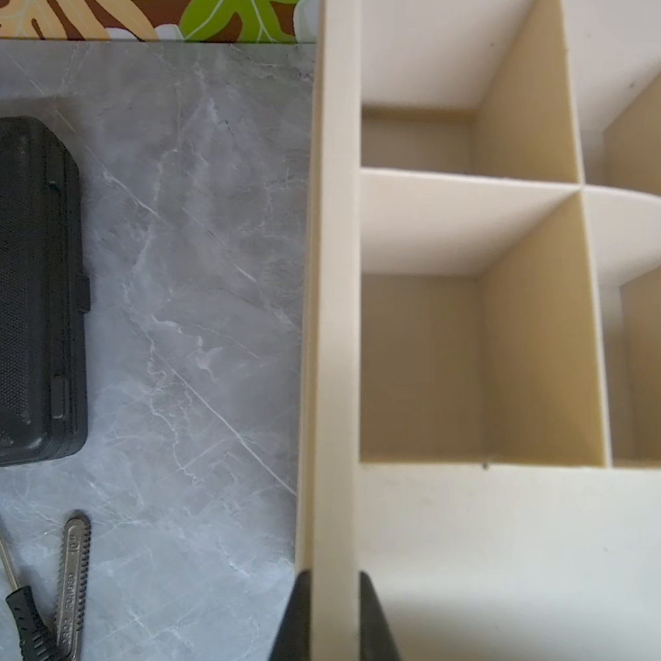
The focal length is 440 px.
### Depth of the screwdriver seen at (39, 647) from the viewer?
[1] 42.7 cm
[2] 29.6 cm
2

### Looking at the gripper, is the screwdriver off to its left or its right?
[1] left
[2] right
1

